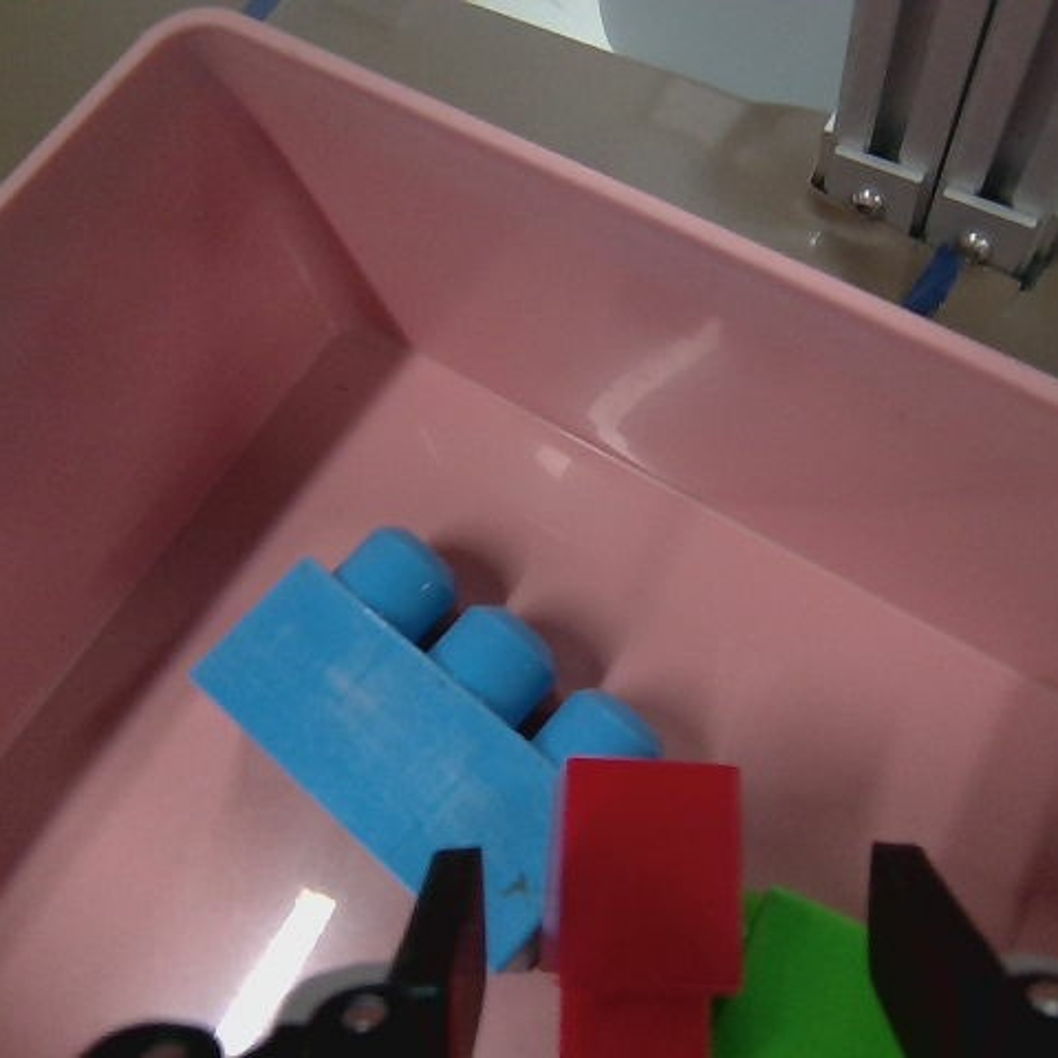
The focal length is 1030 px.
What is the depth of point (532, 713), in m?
0.250
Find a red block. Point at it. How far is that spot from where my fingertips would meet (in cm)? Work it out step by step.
Where the fingertips would meet: at (675, 898), depth ≈ 16.0 cm
Red block: at (651, 880), depth ≈ 15.3 cm
Ahead = object depth − fingertip depth = 15.3 − 16.0 = -0.7 cm
Right of the fingertips ≈ -0.4 cm
Down from the fingertips ≈ -0.5 cm
Straight-line distance = √(ahead² + right² + down²) = √((-0.7)² + (-0.4)² + (-0.5)²) = 0.9 cm
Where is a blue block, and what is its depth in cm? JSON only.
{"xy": [386, 684], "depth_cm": 22.4}
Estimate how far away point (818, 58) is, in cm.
32.2
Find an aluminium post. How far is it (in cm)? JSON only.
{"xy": [959, 109], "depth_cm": 24.6}
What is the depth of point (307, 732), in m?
0.222
